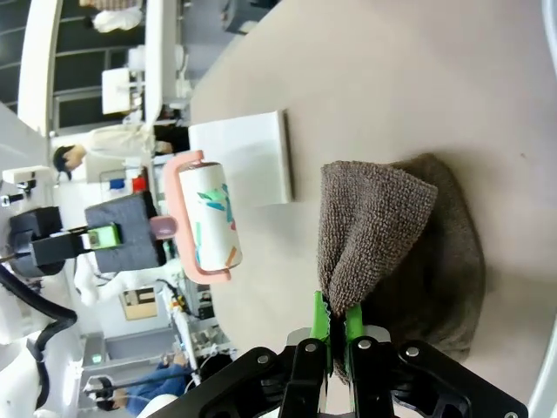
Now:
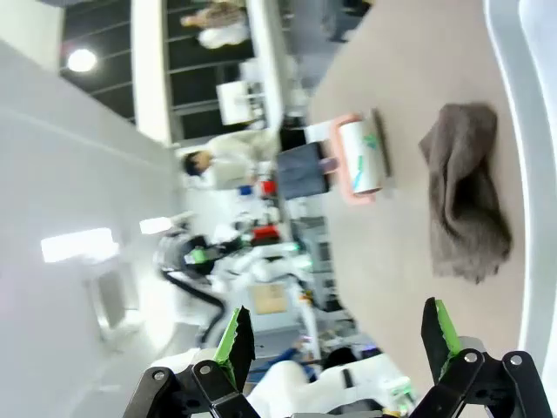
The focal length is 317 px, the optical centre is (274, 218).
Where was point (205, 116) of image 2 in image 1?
[87, 103]
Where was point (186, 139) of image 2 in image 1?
[64, 128]
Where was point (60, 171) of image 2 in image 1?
out of view
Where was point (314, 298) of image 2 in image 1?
[186, 304]
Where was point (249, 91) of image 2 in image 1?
[132, 80]
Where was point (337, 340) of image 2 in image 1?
[212, 348]
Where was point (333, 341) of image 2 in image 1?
[209, 349]
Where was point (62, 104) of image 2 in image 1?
out of view
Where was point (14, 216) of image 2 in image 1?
out of view
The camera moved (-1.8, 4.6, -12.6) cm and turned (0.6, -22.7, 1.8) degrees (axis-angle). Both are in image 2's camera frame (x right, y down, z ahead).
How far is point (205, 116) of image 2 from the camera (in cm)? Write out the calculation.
In image 1: (87, 103)
Lens distortion: too large to triangulate
Depth: about 584.4 cm
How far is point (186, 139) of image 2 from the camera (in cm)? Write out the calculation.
In image 1: (64, 128)
Lens distortion: too large to triangulate
Depth: about 586.7 cm
